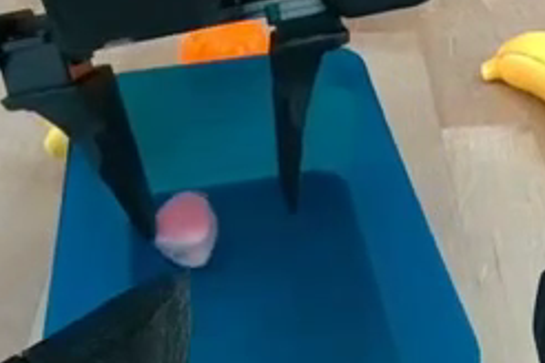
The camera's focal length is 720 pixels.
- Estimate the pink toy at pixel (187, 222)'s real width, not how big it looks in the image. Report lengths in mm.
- 24 mm wide.
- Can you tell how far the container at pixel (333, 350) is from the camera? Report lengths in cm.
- Estimated at 28.1 cm.
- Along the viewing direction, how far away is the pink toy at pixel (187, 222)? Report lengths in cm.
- I'd say 30.4 cm.
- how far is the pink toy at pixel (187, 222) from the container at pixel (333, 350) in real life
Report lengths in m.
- About 0.081 m.
